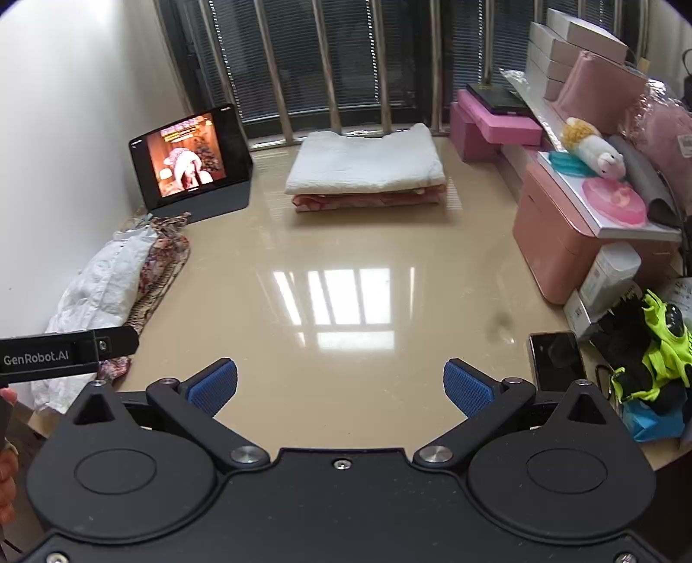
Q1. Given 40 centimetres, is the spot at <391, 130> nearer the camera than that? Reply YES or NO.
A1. NO

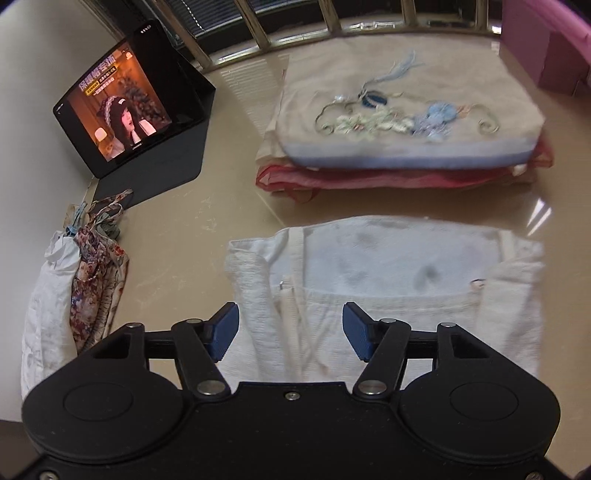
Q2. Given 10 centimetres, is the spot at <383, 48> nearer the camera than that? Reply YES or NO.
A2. NO

